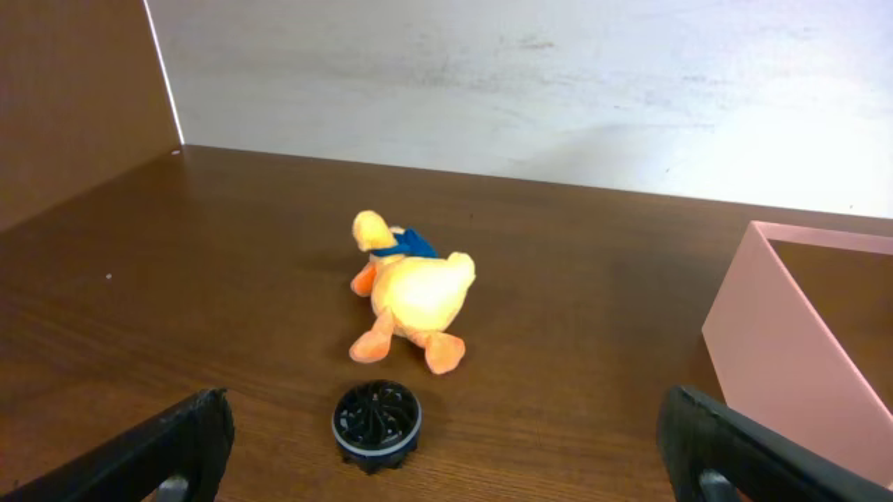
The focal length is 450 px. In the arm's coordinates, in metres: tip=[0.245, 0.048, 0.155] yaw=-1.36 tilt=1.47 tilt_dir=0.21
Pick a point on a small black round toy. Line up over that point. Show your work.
Small black round toy: pixel (377, 419)
Spot straight below the gripper: below the picture
Gap right in the picture ~ -0.036 m
Gap up in the picture ~ 0.106 m
Picture right, in the arm's axes = (cos(yaw), sin(yaw)) = (cos(-1.36), sin(-1.36)) = (0.209, -0.978)
Picture up, in the arm's axes = (-sin(yaw), cos(yaw)) = (0.978, 0.209)
Move = gap right * picture right + gap up * picture up = -0.036 * (0.209, -0.978) + 0.106 * (0.978, 0.209) = (0.096, 0.057) m
Target = tip + move = (0.245, 0.048) + (0.096, 0.057) = (0.341, 0.105) m
Distance to move = sqrt(0.096**2 + 0.057**2) = 0.112 m
Lined up before the move (within 0.02 m)? 0.112 >= 0.02, so no
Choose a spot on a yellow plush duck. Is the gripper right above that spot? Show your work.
Yellow plush duck: pixel (413, 283)
Spot straight below the gripper: below the picture
Gap right in the picture ~ -0.022 m
Gap up in the picture ~ 0.198 m
Picture right, in the arm's axes = (cos(yaw), sin(yaw)) = (cos(-1.36), sin(-1.36)) = (0.209, -0.978)
Picture up, in the arm's axes = (-sin(yaw), cos(yaw)) = (0.978, 0.209)
Move = gap right * picture right + gap up * picture up = -0.022 * (0.209, -0.978) + 0.198 * (0.978, 0.209) = (0.189, 0.063) m
Target = tip + move = (0.245, 0.048) + (0.189, 0.063) = (0.434, 0.111) m
Distance to move = sqrt(0.189**2 + 0.063**2) = 0.199 m
Lined up (within 0.02 m)? 0.199 >= 0.02, so no
